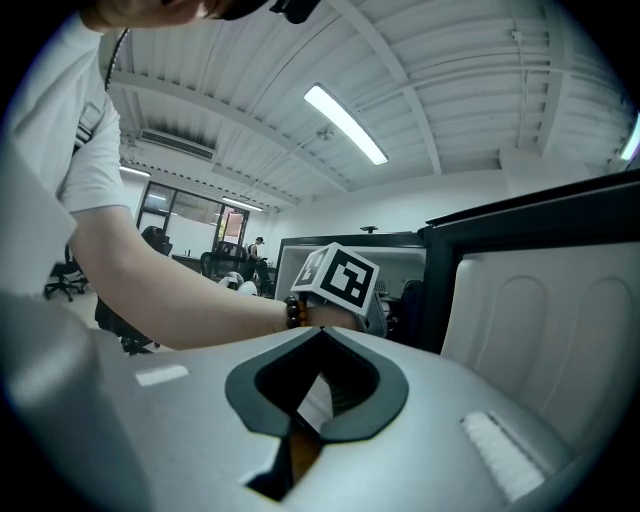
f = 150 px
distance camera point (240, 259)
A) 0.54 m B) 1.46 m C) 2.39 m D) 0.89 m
B)
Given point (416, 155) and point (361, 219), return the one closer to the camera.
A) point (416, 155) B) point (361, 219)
A)
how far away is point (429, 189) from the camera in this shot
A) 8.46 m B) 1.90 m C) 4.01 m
B)
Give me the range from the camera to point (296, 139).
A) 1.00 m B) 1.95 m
B)
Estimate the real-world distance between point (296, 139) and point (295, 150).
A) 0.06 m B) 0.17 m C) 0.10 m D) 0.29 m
B)
